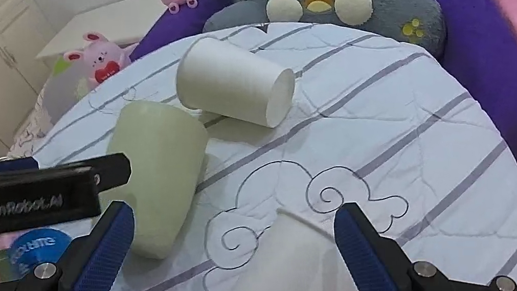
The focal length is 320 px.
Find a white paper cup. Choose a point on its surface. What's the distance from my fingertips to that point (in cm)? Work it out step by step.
Where the fingertips would meet: pixel (235, 211), depth ≈ 12.9 cm
White paper cup: pixel (219, 77), depth ≈ 25.4 cm
Ahead = object depth - fingertip depth = 25.4 - 12.9 = 12.5 cm
Right of the fingertips ≈ -1.2 cm
Down from the fingertips ≈ -7.4 cm
Straight-line distance = √(ahead² + right² + down²) = √(12.5² + (-1.2)² + (-7.4)²) = 14.6 cm
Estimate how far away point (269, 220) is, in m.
0.22
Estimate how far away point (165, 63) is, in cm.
39.8
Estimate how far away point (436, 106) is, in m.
0.23
